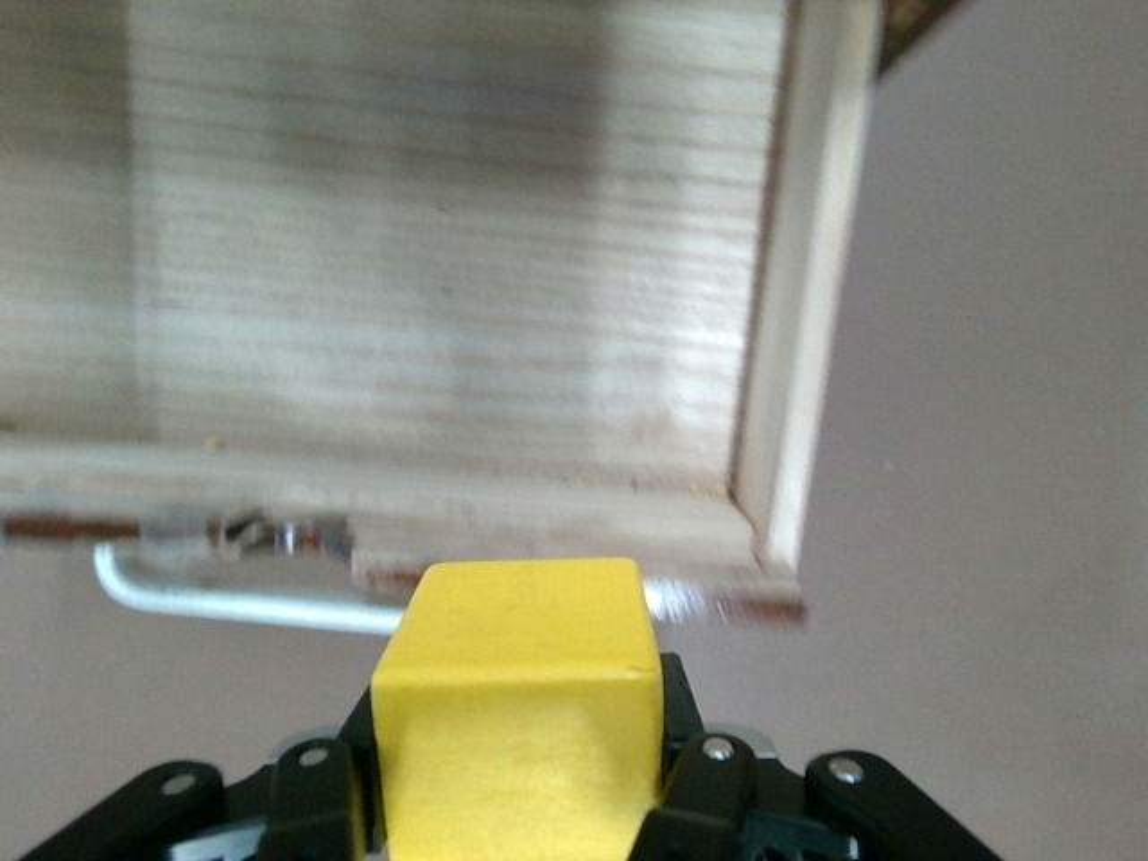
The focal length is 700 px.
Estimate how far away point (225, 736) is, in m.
0.407
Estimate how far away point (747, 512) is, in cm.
25.6
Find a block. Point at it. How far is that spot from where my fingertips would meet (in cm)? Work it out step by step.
Where the fingertips would meet: at (532, 686), depth ≈ 16.4 cm
Block: at (515, 686), depth ≈ 11.7 cm
Forward = object depth − fingertip depth = 11.7 − 16.4 = -4.7 cm
Right of the fingertips ≈ 0.0 cm
Down from the fingertips ≈ -1.7 cm
Total distance = √(forward² + right² + down²) = √((-4.7)² + 0.0² + (-1.7)²) = 5.0 cm
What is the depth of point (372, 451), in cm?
27.3
